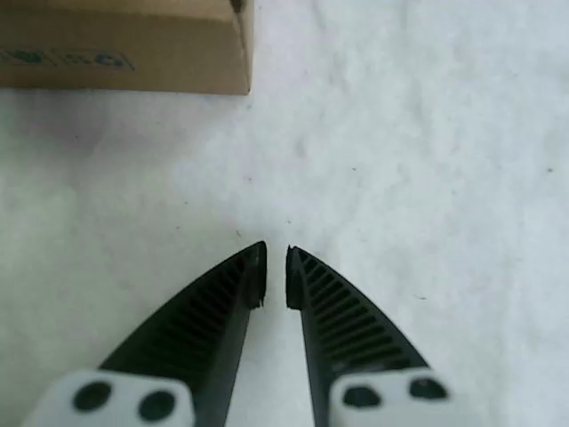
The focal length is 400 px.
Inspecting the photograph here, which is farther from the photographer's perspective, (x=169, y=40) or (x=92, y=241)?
(x=92, y=241)

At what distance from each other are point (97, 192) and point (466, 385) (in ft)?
0.528

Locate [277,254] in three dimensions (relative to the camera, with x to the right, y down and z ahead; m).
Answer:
(-0.006, 0.016, 0.157)

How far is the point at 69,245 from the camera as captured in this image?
0.506 ft

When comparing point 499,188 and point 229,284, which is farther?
point 499,188

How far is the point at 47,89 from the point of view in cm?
15.8

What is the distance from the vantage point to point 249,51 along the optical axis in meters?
0.142

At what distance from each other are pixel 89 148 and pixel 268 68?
7.8 centimetres

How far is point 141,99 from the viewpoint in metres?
0.160

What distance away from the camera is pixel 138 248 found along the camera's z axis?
155 mm

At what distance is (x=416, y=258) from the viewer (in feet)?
0.522

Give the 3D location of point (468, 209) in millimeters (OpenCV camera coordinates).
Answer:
(70, -2, 162)

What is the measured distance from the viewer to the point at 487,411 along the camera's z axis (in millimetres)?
154

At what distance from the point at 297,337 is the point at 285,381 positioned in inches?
0.64

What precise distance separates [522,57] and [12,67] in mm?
196

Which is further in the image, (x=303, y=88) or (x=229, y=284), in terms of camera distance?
(x=303, y=88)

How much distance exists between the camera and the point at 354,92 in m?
0.164

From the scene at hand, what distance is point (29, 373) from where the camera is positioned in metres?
0.149

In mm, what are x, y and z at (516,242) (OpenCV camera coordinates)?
(89, 11, 160)

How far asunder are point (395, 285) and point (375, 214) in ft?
0.094
